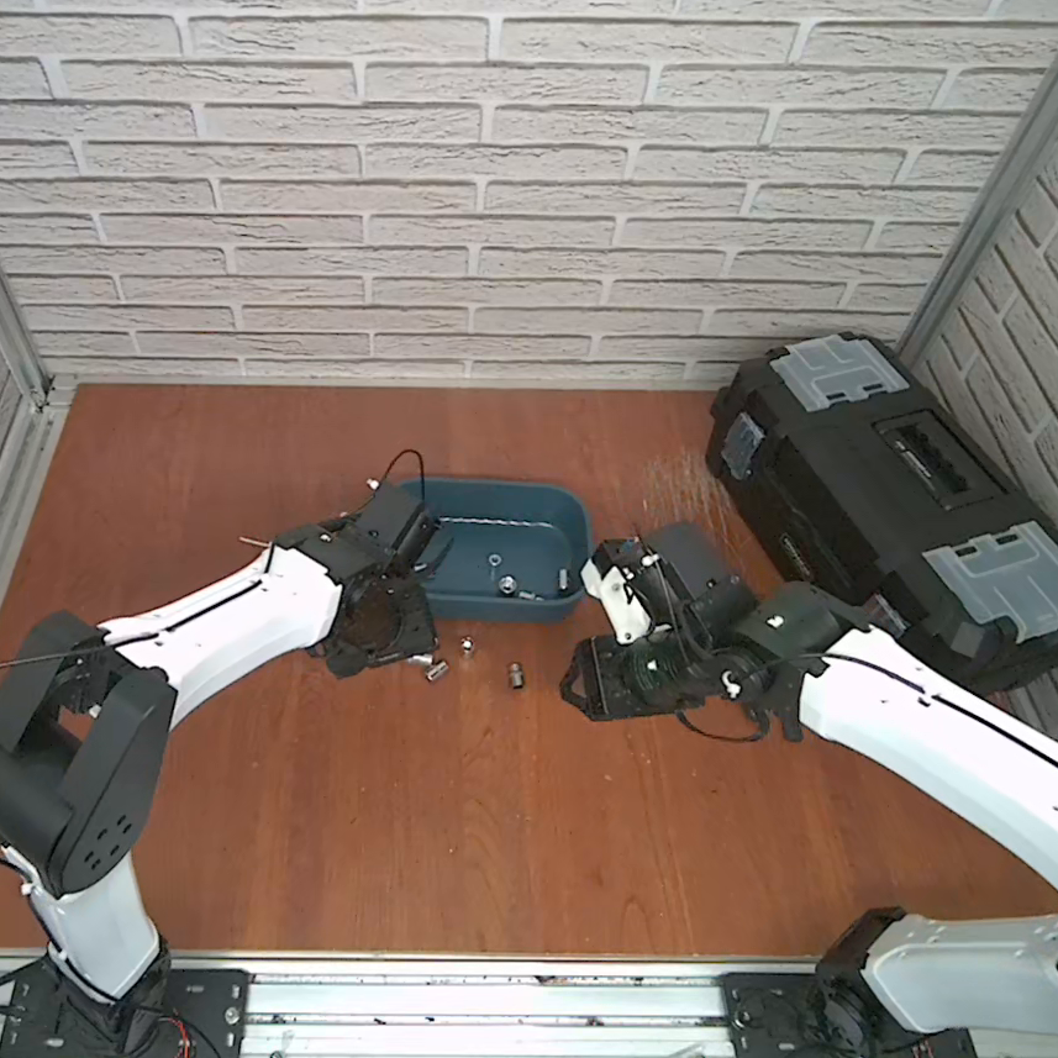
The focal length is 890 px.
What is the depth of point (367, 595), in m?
0.673
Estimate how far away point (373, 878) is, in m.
0.833
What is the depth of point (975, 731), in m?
0.489
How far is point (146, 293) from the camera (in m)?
1.158
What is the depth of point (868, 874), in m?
0.842
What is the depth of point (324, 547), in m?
0.670
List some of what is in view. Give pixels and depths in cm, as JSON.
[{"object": "black grey toolbox", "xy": [846, 473], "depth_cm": 93.0}]
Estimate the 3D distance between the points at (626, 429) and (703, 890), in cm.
57.3
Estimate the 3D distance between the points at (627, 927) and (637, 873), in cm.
4.9
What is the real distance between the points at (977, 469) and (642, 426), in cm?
39.5
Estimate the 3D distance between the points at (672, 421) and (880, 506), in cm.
34.8
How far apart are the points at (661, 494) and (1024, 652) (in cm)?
41.8
